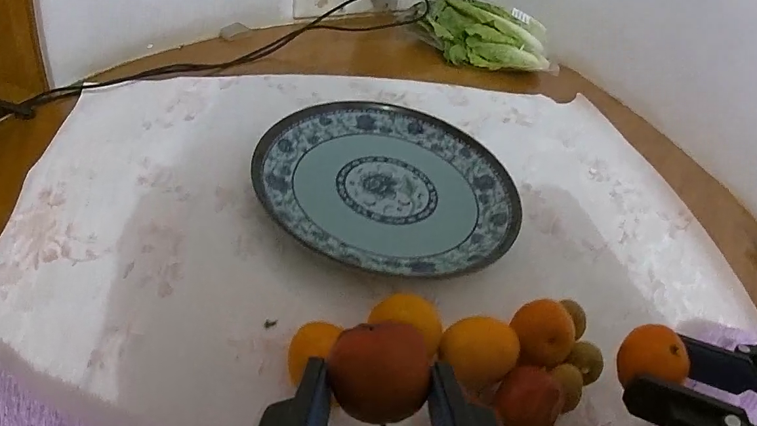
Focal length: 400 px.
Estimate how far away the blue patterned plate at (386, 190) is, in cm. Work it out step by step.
Physical span ≈ 17.3 cm
Edges: (252, 158), (521, 220)
Apparent span = √((521 − 252)² + (220 − 158)²) = 276 px
Depth = focal length × physical span / apparent span = 400 × 17.3 / 276 = 25.1 cm
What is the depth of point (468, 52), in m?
0.468
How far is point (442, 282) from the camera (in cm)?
22.4
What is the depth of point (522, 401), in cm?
15.6
